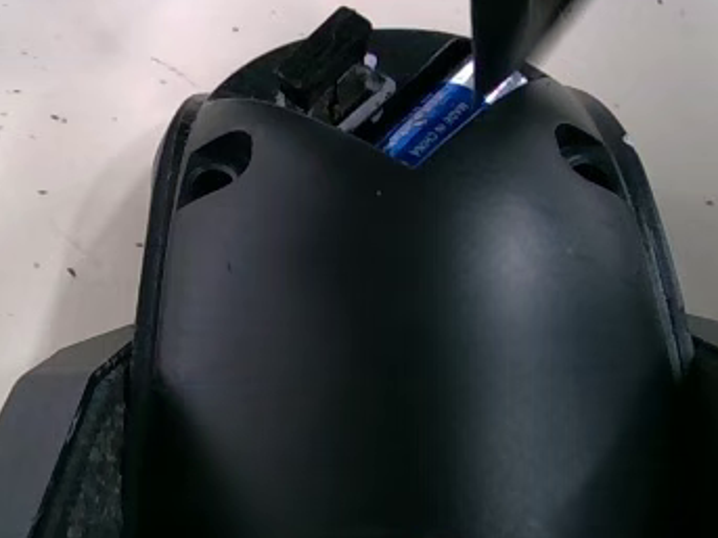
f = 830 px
<question>depth of point 411,377
[millimetres] Reply in plain English.</question>
<answer>The picture puts point 411,377 at a depth of 79 millimetres.</answer>
<question>depth of point 233,105
[millimetres] Reply in plain English.</question>
<answer>The picture puts point 233,105 at a depth of 100 millimetres.</answer>
<question>depth of point 457,166
[millimetres] Reply in plain English.</question>
<answer>The picture puts point 457,166 at a depth of 93 millimetres.</answer>
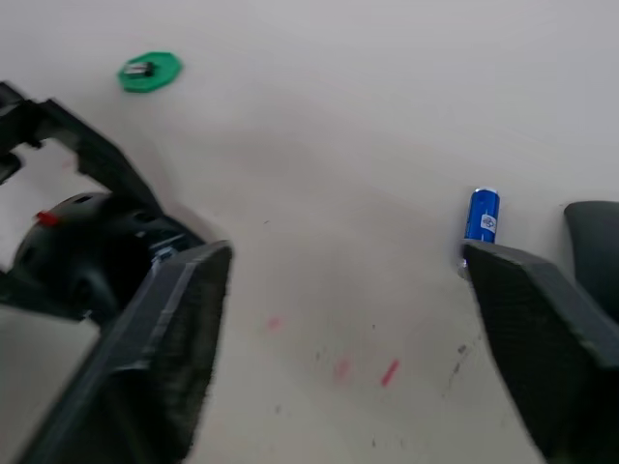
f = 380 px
<question>depth of the small cylindrical battery near 482,215
[millimetres] Reply in plain English.</question>
<answer>The picture puts the small cylindrical battery near 482,215 at a depth of 175 millimetres.</answer>
<question>depth of the scalloped disc near 149,71
[millimetres] Reply in plain English.</question>
<answer>The picture puts the scalloped disc near 149,71 at a depth of 280 millimetres.</answer>
<question>depth of point 563,218
[millimetres] Reply in plain English.</question>
<answer>The picture puts point 563,218 at a depth of 185 millimetres.</answer>
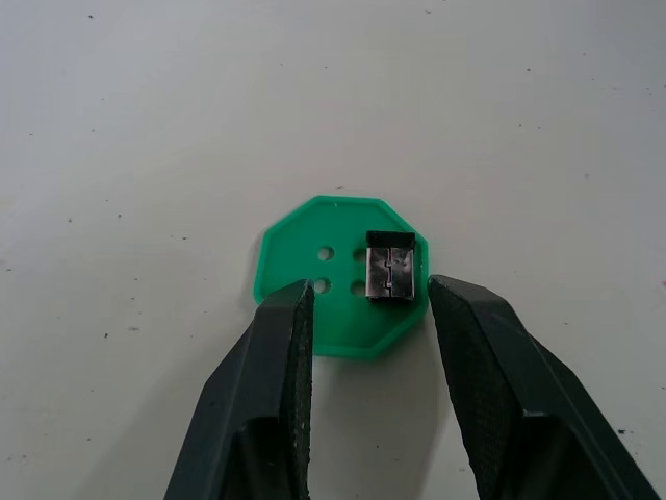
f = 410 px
<question>depth of the receiver near 389,267
[millimetres] Reply in plain English.</question>
<answer>The picture puts the receiver near 389,267 at a depth of 109 millimetres.</answer>
<question>depth of point 400,440
[millimetres] Reply in plain English.</question>
<answer>The picture puts point 400,440 at a depth of 96 millimetres.</answer>
<question>depth of point 402,305
[millimetres] Reply in plain English.</question>
<answer>The picture puts point 402,305 at a depth of 108 millimetres.</answer>
